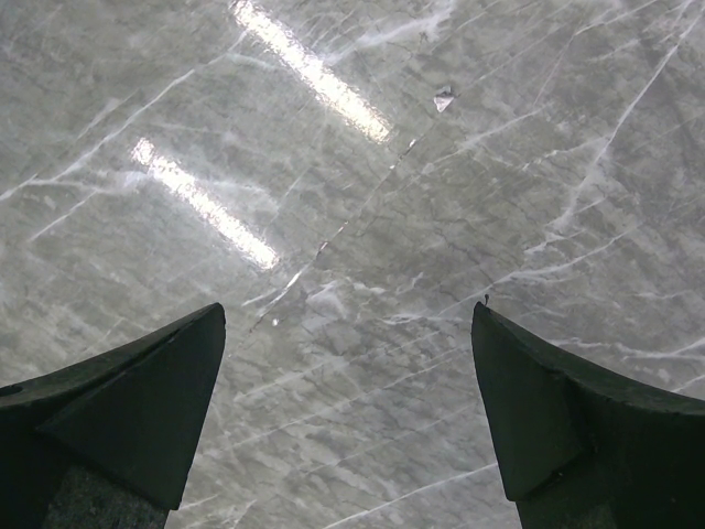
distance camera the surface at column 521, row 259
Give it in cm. around 24.6 cm
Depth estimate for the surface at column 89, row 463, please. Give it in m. around 0.077 m
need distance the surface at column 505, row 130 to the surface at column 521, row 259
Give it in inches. around 2.8 in
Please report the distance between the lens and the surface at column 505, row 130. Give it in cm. around 23.5 cm
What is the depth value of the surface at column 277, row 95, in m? around 0.242 m
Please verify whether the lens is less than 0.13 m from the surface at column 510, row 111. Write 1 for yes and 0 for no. 0
